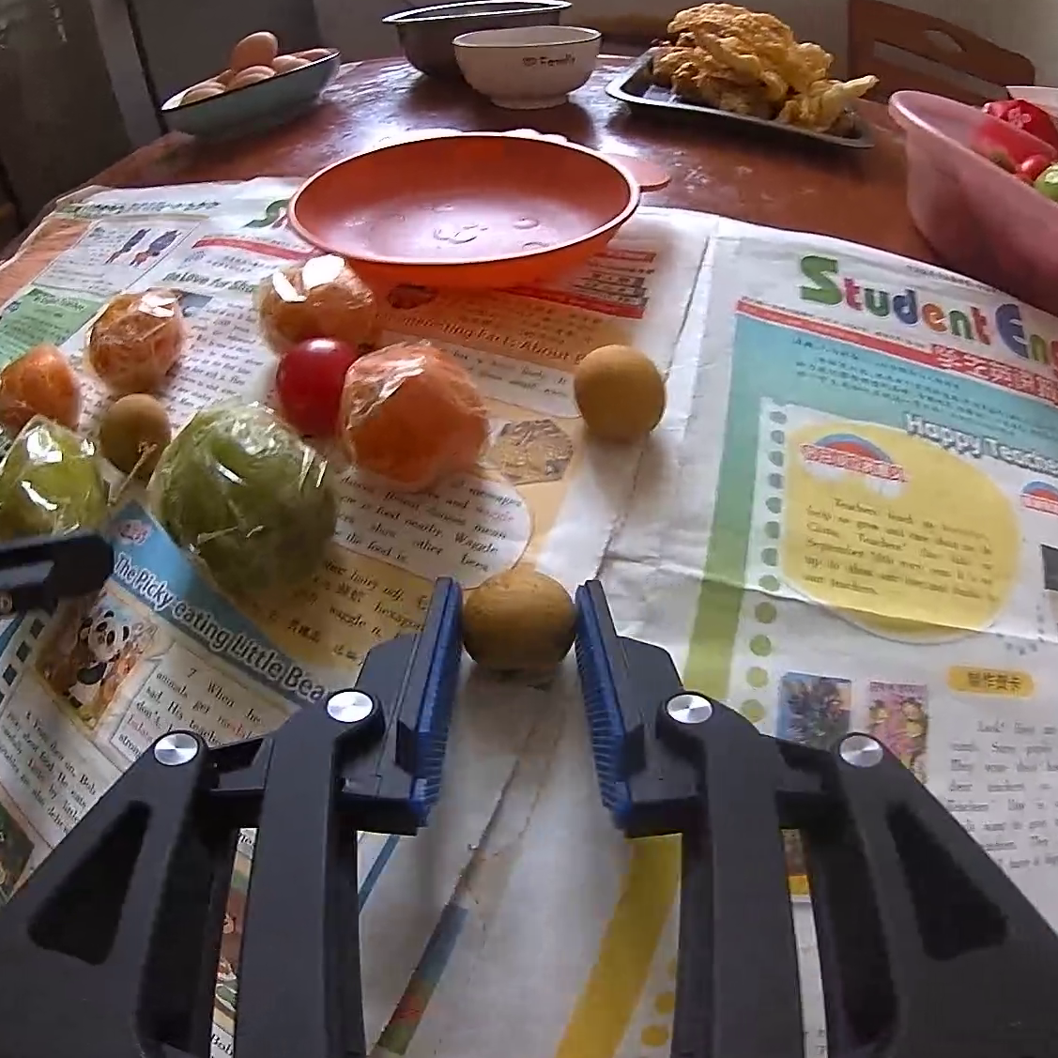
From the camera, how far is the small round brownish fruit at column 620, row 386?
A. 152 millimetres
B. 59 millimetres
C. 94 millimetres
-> A
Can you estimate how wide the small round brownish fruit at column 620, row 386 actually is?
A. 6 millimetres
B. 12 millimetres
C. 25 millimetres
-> C
